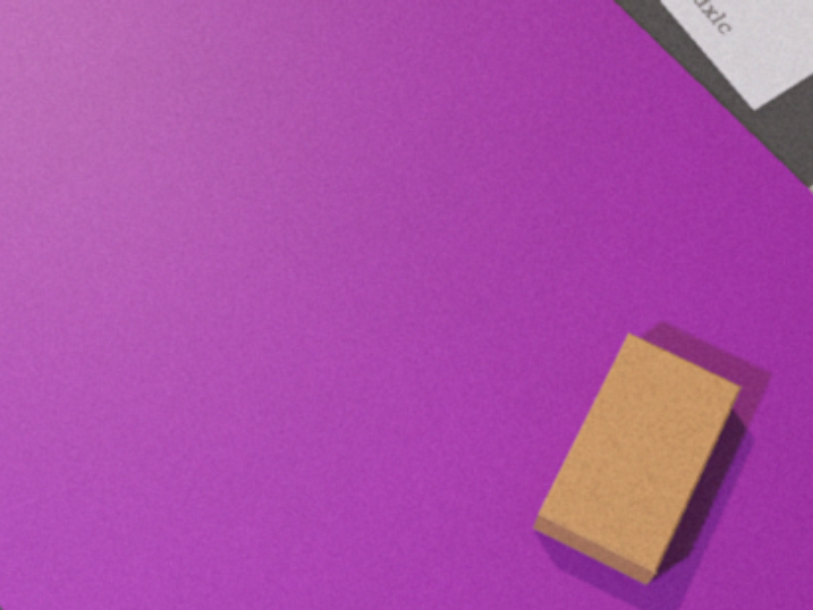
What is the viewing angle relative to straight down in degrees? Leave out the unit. 23
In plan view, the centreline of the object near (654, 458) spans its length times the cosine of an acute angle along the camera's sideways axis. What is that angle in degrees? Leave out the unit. 63
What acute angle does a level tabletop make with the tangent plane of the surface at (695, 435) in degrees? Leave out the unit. 0
